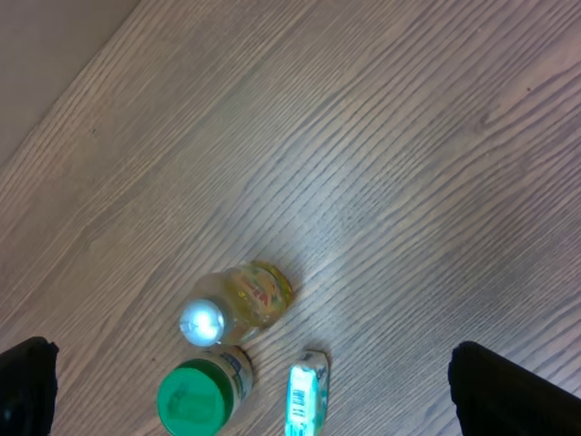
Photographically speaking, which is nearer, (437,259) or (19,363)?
(19,363)

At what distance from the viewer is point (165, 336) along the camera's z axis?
0.433m

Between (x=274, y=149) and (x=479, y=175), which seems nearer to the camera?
(x=479, y=175)

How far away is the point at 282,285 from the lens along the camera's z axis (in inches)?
15.54

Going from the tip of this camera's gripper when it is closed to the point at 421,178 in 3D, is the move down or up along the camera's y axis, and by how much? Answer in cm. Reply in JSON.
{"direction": "up", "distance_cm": 7.2}

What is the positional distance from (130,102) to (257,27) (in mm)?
171

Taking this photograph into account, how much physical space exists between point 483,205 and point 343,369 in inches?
8.09

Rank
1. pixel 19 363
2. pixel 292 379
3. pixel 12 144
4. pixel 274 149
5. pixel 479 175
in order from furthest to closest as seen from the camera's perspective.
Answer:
pixel 12 144 → pixel 274 149 → pixel 479 175 → pixel 292 379 → pixel 19 363

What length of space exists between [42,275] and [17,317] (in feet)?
0.224

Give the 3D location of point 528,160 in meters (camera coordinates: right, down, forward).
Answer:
(0.212, -0.052, 0.365)

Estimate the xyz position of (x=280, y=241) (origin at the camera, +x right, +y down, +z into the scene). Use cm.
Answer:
(-1.1, 2.4, 40.9)

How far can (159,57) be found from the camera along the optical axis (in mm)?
443

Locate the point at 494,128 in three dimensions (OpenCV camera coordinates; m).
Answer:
(0.186, -0.082, 0.371)

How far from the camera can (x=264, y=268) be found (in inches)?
15.69

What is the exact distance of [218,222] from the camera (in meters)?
0.424

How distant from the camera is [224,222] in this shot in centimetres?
42.2

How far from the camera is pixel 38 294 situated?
1.543ft

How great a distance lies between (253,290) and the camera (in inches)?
12.81

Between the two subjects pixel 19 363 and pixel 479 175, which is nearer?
pixel 19 363

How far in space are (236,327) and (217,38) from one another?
1.051 ft

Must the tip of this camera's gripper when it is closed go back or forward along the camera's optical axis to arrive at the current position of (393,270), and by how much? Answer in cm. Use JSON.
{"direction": "forward", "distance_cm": 29.1}

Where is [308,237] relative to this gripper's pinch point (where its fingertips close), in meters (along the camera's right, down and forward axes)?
(0.024, -0.014, 0.309)

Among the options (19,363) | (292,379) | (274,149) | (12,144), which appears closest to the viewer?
(19,363)

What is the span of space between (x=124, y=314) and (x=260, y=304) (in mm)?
210

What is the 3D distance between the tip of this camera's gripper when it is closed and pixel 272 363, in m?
0.334

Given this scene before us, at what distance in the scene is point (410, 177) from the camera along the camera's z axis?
0.385 metres

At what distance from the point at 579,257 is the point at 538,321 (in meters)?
0.065
